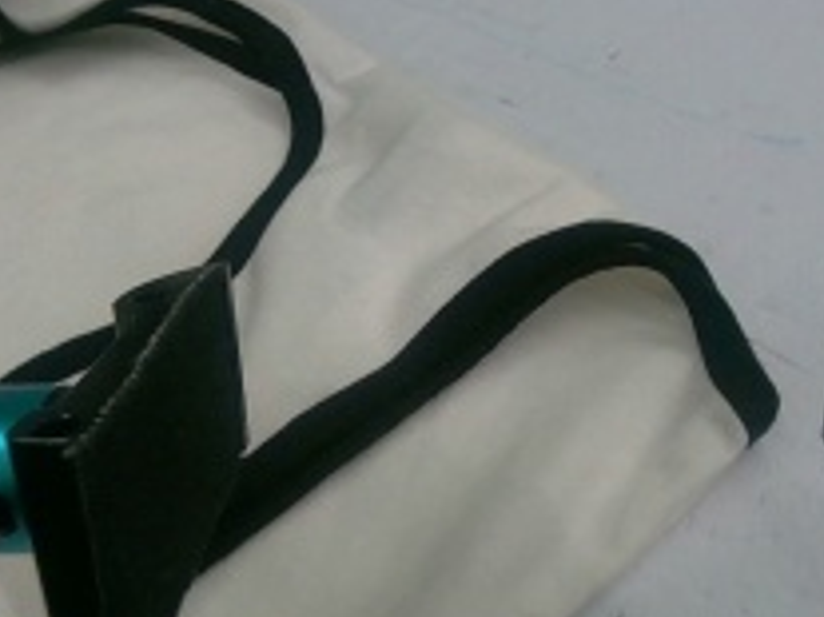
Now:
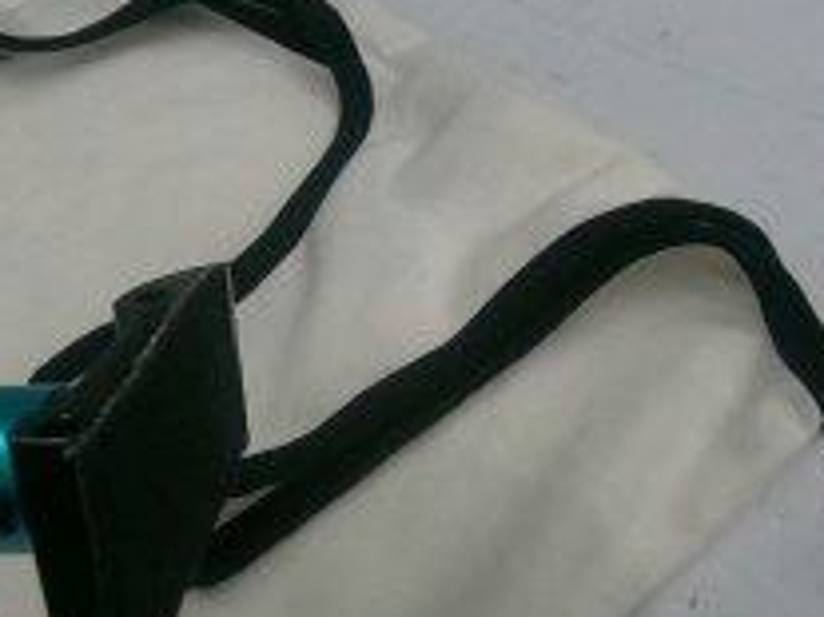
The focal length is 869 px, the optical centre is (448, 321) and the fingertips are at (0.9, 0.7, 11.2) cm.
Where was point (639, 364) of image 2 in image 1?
[570, 385]
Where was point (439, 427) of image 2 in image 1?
[373, 451]
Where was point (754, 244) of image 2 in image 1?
[687, 265]
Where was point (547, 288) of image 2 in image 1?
[485, 310]
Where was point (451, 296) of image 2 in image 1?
[391, 320]
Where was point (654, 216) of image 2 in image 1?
[591, 239]
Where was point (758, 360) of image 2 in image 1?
[688, 380]
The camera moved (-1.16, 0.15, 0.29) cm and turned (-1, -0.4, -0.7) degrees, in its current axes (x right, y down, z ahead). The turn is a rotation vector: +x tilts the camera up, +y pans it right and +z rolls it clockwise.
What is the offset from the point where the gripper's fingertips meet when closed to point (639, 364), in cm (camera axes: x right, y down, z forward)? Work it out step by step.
In image 1: (570, 385)
Lens distortion: small
Without the rotation = (570, 385) rotated by (1, 0.4, 0.7) degrees = (575, 371)
Disparity in x = 575 - 639 = -64 px
Pixels from centre = 575 - 448 = 127 px
Depth = (focal length * move right - pixels from centre * move ahead) / disparity = (869 * (-1.16) - 127 * 0.29) / (-64) = (-1008.04 - 36.83) / (-64) = -1044.87 / (-64) = 16.3 cm
Right of the camera = (x - centre x) * depth / focal length = (639 - 448) * 16.3 / 869 = 3.6 cm
Down from the camera = (y - centre y) * depth / focal length = (364 - 321) * 16.3 / 869 = 0.8 cm
From the fingertips = (right, down, depth) - fingertips = (3.6, 0.8, 16.3) - (0.9, 0.7, 11.2) = (2.7, 0.1, 5.1) cm
Would the fingertips close on that exact spot? no
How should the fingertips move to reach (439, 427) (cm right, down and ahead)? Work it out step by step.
In image 1: (373, 451)
Lens distortion: small
Without the rotation = (373, 451) rotated by (1, 0.4, 0.7) degrees = (378, 435)
Disparity in x = 378 - 439 = -61 px
Pixels from centre = 378 - 448 = -70 px
Depth = (focal length * move right - pixels from centre * move ahead) / disparity = (869 * (-1.16) - (-70) * 0.29) / (-61) = (-1008.04 - (-20.3)) / (-61) = -987.74 / (-61) = 16.2 cm
Right of the camera = (x - centre x) * depth / focal length = (439 - 448) * 16.2 / 869 = -0.2 cm
Down from the camera = (y - centre y) * depth / focal length = (427 - 321) * 16.2 / 869 = 2.0 cm
From the fingertips = (right, down, depth) - fingertips = (-0.2, 2.0, 16.2) - (0.9, 0.7, 11.2) = (-1.1, 1.3, 5.0) cm
Would the fingertips close on that exact spot? no
